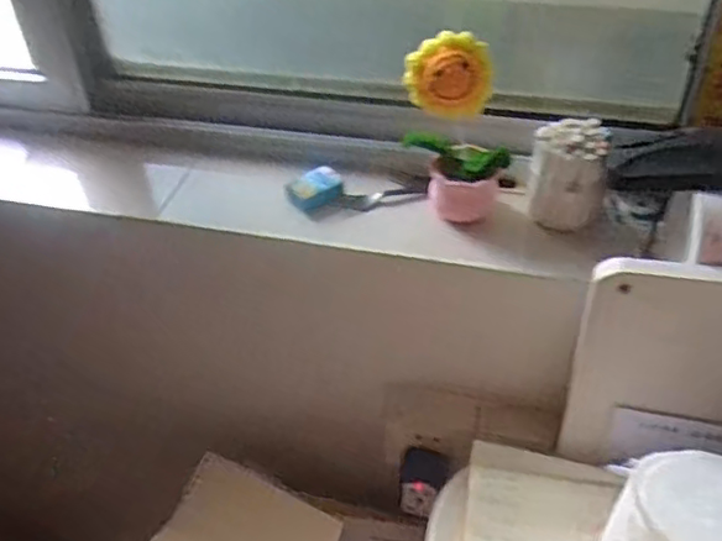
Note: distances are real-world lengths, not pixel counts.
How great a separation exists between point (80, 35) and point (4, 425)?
373 millimetres

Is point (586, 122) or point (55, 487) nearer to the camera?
point (586, 122)

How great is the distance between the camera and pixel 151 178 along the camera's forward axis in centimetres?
82.6

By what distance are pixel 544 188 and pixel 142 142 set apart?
443mm

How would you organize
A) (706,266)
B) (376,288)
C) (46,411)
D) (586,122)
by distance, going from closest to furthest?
1. (706,266)
2. (586,122)
3. (46,411)
4. (376,288)

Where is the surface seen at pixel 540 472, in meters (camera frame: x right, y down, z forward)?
(0.148, 0.167, 0.610)

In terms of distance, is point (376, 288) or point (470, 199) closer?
point (470, 199)

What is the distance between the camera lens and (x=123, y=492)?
0.770 m

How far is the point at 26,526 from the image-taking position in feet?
2.345

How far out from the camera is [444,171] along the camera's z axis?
60.5 centimetres

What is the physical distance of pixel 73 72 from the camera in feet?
2.383

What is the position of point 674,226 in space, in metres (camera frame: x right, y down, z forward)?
(0.231, -0.032, 0.546)

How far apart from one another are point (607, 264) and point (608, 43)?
0.903 ft

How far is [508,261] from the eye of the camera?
0.664m

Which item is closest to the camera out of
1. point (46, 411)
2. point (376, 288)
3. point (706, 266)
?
point (706, 266)

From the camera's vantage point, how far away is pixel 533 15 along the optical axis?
696 millimetres

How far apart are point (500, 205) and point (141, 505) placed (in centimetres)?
50.2

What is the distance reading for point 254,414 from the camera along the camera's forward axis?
78.4 centimetres

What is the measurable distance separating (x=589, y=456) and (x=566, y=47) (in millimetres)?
376

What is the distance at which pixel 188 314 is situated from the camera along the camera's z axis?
2.436 ft

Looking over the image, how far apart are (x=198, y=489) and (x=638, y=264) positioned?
503mm

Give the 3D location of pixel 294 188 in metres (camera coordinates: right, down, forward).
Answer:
(-0.057, -0.071, 0.638)

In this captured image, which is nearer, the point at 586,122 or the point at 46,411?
the point at 586,122
